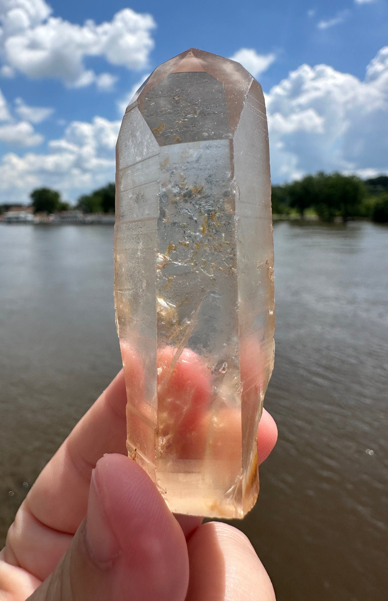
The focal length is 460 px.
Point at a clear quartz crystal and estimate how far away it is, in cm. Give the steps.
Location: (194, 279)
Edge pixels: (194, 49), (198, 514)
Size in the image = sqrt((198 - 194)^2 + (514 - 49)^2) = 465 px
Physical size: about 8.4 cm
Distance from the camera = focal length * physical size / size in the image = 460 * 8.4 / 465 = 8.3 cm
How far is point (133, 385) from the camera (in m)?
0.089
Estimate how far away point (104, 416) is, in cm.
11.0
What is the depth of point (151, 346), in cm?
8.4
